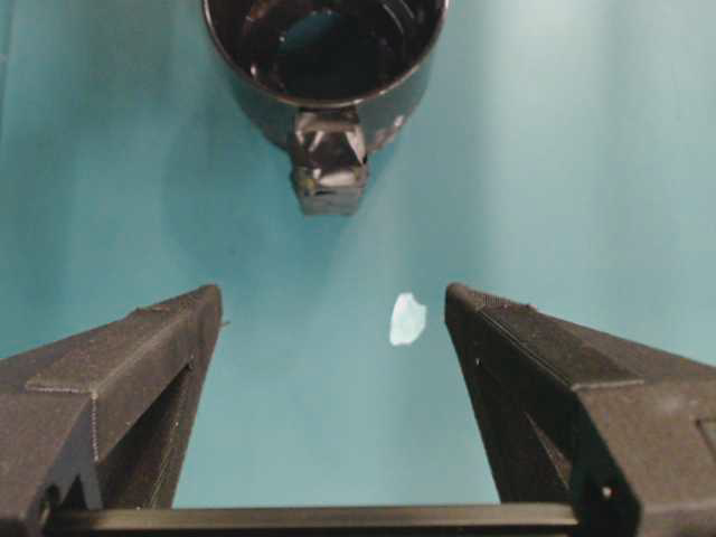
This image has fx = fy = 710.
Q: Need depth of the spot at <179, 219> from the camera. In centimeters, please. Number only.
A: 25
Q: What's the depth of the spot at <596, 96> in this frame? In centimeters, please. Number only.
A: 26
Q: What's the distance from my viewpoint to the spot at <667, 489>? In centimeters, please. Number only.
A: 8
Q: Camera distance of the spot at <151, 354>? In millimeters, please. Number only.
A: 118
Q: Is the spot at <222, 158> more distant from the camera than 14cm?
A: Yes.
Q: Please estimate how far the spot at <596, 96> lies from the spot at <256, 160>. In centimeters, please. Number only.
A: 13
